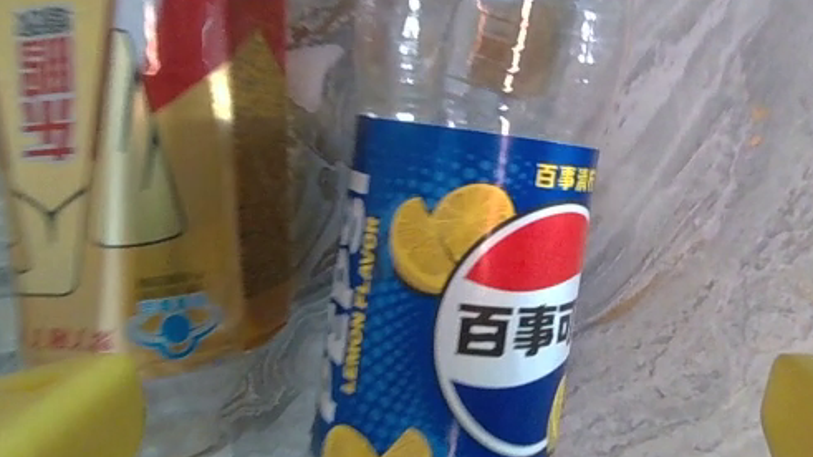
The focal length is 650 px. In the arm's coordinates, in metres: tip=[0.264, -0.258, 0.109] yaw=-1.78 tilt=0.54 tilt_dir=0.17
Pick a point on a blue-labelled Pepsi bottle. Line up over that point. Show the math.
Blue-labelled Pepsi bottle: pixel (469, 315)
Going straight down, the gripper lands at: (482, 346)
Gap right in the image ≈ -0.003 m
Gap up in the image ≈ 0.005 m
Image right, in the arm's axes = (cos(yaw), sin(yaw)) = (cos(-1.78), sin(-1.78)) = (-0.208, -0.978)
Image up, in the arm's axes = (-sin(yaw), cos(yaw)) = (0.978, -0.208)
Move = gap right * image right + gap up * image up = -0.003 * (-0.208, -0.978) + 0.005 * (0.978, -0.208) = (0.006, 0.002) m
Target = tip + move = (0.264, -0.258) + (0.006, 0.002) = (0.270, -0.256) m
Length of the move = sqrt(0.006^2 + 0.002^2) = 0.006 m
Already lined up (within 0.02 m)? 0.006 < 0.02, so yes
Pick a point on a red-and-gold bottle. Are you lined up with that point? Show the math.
Red-and-gold bottle: pixel (120, 80)
Going straight down, the gripper lands at: (482, 346)
Gap right in the image ≈ -0.077 m
Gap up in the image ≈ 0.052 m
Image right, in the arm's axes = (cos(yaw), sin(yaw)) = (cos(-1.78), sin(-1.78)) = (-0.208, -0.978)
Image up, in the arm's axes = (-sin(yaw), cos(yaw)) = (0.978, -0.208)
Move = gap right * image right + gap up * image up = -0.077 * (-0.208, -0.978) + 0.052 * (0.978, -0.208) = (0.067, 0.064) m
Target = tip + move = (0.264, -0.258) + (0.067, 0.064) = (0.331, -0.194) m
Length of the move = sqrt(0.067^2 + 0.064^2) = 0.093 m
Lined up (within 0.02 m)? 0.093 >= 0.02, so no
